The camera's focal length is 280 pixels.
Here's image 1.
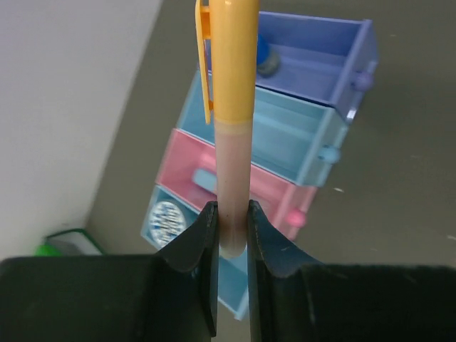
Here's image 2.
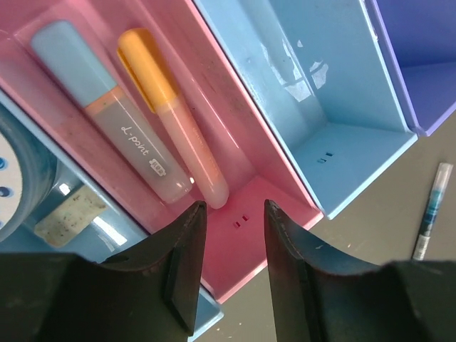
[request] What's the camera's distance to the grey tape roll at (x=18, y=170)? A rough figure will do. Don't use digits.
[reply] Ninety-eight millimetres.
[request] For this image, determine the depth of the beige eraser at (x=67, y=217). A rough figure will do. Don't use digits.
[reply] One hundred sixty-five millimetres.
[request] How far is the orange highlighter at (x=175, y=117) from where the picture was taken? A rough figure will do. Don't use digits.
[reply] One hundred sixty-two millimetres.
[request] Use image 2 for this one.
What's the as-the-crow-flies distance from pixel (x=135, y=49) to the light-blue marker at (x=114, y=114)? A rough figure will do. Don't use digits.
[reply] Thirty-seven millimetres.
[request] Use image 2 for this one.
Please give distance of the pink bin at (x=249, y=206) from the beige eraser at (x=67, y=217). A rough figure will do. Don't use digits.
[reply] One hundred twelve millimetres.
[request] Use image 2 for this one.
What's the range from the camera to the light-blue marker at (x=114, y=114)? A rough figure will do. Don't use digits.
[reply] One hundred fifty-five millimetres.
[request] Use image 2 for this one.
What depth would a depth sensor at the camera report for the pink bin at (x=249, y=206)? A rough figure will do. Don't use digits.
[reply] One hundred eighty-seven millimetres.
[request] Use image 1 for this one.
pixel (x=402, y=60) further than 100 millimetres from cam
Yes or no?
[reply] Yes.
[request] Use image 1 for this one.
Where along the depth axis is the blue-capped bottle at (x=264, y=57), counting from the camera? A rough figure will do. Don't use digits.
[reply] Three hundred seventeen millimetres.
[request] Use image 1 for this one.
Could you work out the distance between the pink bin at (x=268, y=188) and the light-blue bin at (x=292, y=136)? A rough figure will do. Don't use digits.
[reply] Seventy millimetres.
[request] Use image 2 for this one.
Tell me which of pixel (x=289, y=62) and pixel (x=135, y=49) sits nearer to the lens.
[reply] Pixel (x=135, y=49).
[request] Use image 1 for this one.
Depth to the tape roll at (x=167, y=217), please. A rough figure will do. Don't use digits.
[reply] Three hundred thirty-nine millimetres.
